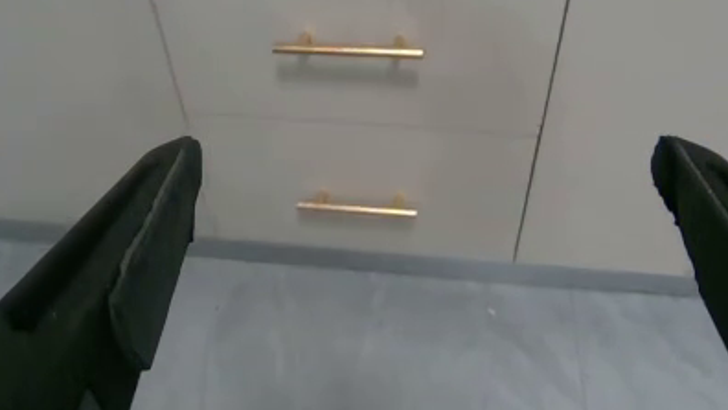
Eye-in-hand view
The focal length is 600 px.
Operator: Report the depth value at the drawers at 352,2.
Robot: About 57.5cm
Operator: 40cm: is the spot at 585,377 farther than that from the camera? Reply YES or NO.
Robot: YES
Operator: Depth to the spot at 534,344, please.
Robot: About 85.0cm
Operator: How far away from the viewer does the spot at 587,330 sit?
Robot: About 85.9cm
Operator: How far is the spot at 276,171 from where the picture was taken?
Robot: About 76.4cm
